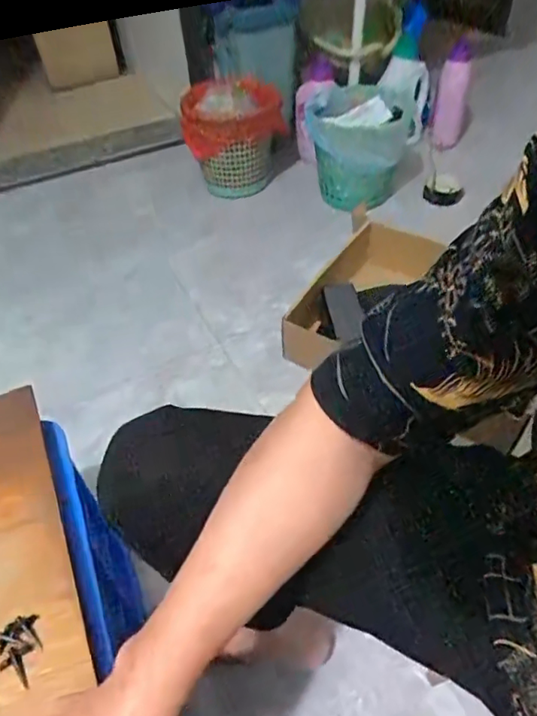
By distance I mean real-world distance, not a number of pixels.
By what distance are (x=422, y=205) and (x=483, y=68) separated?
336 mm

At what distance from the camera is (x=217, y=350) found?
3.385 ft

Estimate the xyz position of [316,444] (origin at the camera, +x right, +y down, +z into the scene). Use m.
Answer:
(0.030, 0.055, 0.335)

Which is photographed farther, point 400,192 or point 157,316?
point 157,316

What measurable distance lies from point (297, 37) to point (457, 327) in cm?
132.1

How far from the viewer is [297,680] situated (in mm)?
652

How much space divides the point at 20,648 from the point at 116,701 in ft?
0.484

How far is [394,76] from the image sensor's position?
49.92 inches

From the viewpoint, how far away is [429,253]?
91.0 centimetres

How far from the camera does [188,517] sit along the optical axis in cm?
45.3

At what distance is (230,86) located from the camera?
3.782ft

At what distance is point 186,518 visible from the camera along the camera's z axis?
0.453 metres

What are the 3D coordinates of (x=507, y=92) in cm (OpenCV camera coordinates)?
(61.1, -68.0, 135.5)

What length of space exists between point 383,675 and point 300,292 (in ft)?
4.291

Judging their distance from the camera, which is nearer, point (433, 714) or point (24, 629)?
point (24, 629)

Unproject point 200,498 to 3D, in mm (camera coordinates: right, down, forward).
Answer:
(-58, 120, 453)

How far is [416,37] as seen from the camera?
125.9cm

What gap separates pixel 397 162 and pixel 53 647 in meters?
1.182

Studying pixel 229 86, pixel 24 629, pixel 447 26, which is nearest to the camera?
pixel 24 629

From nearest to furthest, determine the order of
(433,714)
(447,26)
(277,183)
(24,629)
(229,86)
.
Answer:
(24,629)
(433,714)
(229,86)
(447,26)
(277,183)

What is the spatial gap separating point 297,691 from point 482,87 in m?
1.334

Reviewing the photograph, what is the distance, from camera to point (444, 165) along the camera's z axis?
1.270 meters

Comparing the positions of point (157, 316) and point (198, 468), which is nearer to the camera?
point (198, 468)
